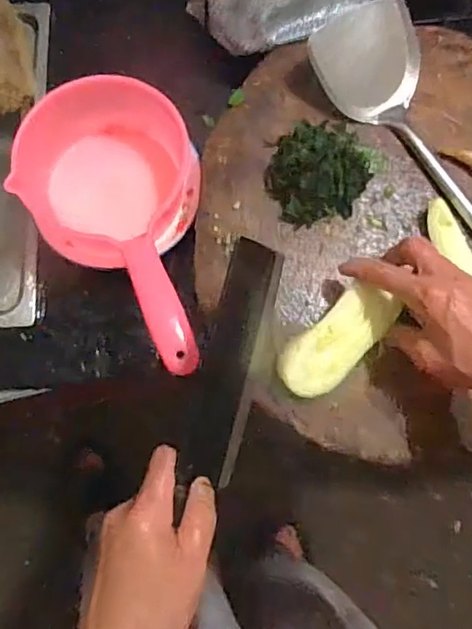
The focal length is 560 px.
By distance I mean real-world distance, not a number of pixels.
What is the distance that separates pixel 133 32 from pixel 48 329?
0.40 metres

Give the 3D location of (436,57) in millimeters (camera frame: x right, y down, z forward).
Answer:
(205, -264, 548)

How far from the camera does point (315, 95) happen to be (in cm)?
55.8

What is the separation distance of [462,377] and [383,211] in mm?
179

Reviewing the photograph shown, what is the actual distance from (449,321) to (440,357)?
0.03 meters

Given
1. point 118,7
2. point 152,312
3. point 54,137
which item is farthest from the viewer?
point 118,7

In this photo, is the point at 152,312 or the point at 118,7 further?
the point at 118,7

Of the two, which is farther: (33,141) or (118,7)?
(118,7)

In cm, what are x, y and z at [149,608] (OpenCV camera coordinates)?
(-5.1, 16.4, 35.0)

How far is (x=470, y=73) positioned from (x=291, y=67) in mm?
180

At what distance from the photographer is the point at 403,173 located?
538mm

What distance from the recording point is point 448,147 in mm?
535

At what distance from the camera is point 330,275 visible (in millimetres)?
520

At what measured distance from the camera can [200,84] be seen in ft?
2.35

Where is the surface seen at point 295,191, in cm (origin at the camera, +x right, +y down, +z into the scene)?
(5.4, -11.5, 50.5)

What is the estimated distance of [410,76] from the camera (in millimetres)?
543

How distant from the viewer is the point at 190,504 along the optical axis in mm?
394

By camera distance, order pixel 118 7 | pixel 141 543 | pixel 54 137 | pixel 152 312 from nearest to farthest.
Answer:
pixel 141 543, pixel 152 312, pixel 54 137, pixel 118 7

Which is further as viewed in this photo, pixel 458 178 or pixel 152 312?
pixel 458 178

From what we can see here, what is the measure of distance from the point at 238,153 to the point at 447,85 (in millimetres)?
226

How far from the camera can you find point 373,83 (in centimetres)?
53.1

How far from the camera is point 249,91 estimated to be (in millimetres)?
546

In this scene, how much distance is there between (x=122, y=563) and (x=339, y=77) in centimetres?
44.4
